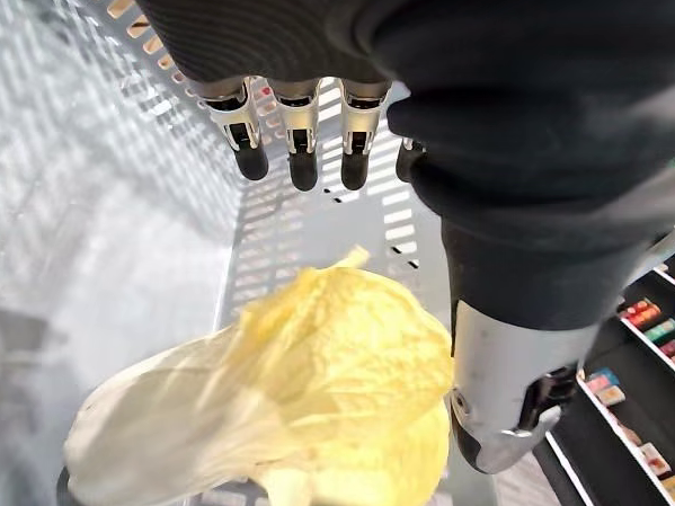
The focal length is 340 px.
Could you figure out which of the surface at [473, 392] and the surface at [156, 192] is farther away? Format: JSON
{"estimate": "surface at [156, 192]"}
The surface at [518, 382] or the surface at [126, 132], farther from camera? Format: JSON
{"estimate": "surface at [126, 132]"}
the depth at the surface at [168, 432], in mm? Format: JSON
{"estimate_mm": 158}
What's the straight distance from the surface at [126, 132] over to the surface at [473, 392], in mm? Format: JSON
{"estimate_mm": 310}
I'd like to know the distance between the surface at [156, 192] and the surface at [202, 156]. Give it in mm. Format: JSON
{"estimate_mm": 77}
